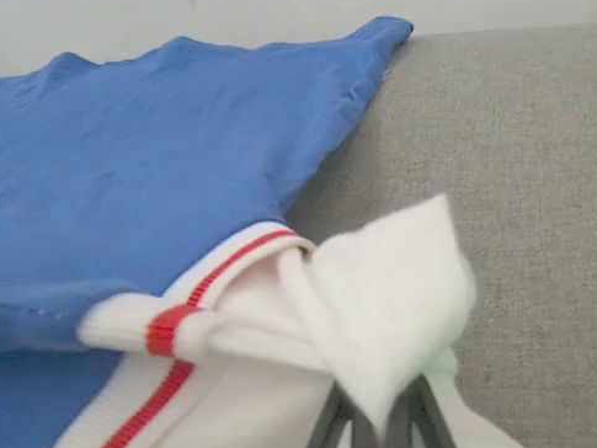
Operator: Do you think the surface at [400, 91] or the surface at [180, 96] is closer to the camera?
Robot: surface at [400, 91]
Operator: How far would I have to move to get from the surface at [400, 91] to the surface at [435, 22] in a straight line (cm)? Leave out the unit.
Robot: 23.6
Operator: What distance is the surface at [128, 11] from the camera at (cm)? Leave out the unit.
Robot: 60.7
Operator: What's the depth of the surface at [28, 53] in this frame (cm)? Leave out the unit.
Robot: 67.1
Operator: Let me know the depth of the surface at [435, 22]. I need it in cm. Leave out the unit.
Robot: 53.0
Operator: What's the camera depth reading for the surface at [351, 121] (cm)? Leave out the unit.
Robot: 29.6
